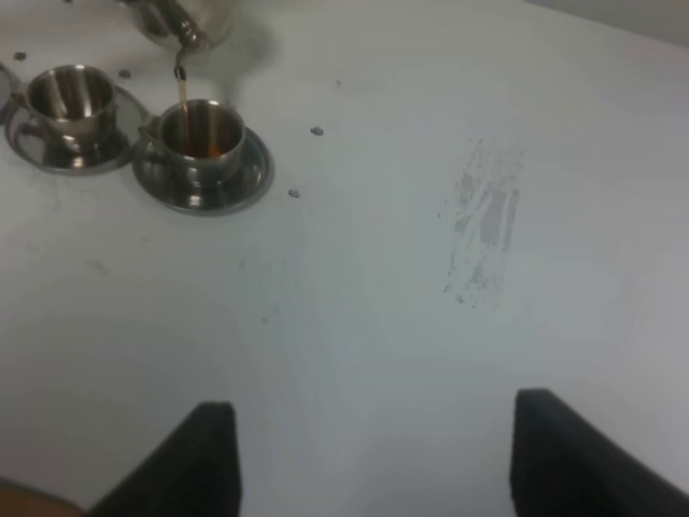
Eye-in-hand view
distance from camera to the point at 594,251? Tell me briefly.

482 mm, roughly.

closer to camera: the point at 307,383 or the point at 620,140? Tell me briefly.

The nearer one is the point at 307,383.

Camera distance of the point at 451,229? Tell me briefly.

475 mm.

Check the photo: how much farther is the point at 339,106 than the point at 642,362? Tell me briefly.

Roughly 108 mm farther from the camera.

Say the depth of the point at 403,446. Tell me briefly.

Approximately 371 mm.

need distance the point at 620,140 to the point at 307,383
Tell me briefly.

About 358 mm apart.

